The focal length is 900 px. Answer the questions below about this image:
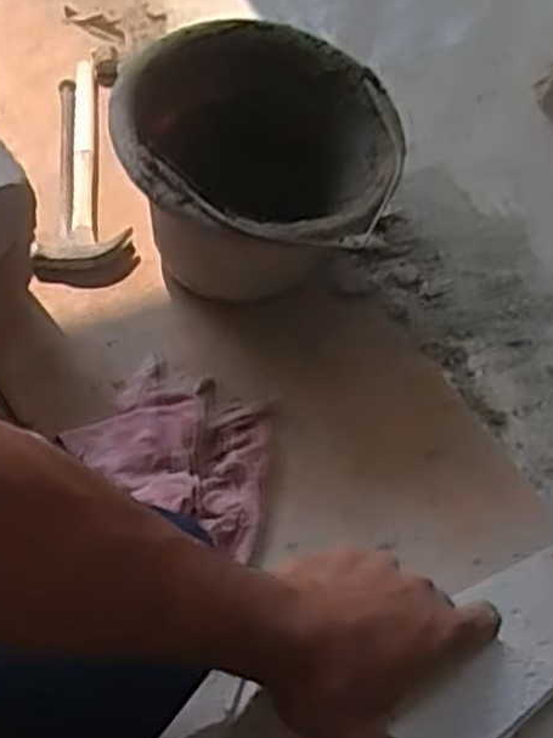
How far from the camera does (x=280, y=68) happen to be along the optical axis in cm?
87.4

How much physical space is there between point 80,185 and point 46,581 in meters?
0.678

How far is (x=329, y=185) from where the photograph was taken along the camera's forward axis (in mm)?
868

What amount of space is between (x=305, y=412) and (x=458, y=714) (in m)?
0.406

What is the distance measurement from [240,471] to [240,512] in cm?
4.0

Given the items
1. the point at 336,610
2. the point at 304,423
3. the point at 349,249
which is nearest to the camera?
the point at 336,610

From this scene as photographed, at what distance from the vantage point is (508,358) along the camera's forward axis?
36.69 inches

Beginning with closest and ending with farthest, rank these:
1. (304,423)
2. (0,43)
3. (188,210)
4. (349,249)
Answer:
(188,210)
(304,423)
(349,249)
(0,43)

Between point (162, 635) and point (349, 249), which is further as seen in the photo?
point (349, 249)

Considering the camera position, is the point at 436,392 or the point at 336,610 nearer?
the point at 336,610

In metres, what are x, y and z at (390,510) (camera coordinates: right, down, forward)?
(0.102, 0.131, 0.825)

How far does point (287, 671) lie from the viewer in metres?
0.405

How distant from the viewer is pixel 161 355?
85.8 cm

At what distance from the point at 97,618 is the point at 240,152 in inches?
23.73

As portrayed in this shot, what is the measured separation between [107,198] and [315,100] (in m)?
0.230

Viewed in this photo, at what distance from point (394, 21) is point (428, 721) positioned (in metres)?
1.154

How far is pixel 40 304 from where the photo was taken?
882mm

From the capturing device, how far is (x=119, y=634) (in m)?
0.369

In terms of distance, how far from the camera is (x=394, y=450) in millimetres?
855

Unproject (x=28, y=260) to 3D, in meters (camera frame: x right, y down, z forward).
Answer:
(-0.249, -0.106, 0.893)

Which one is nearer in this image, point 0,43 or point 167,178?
point 167,178

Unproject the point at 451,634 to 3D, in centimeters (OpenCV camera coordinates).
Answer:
(8.9, 13.7, 46.0)

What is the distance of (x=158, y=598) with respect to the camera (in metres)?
0.362
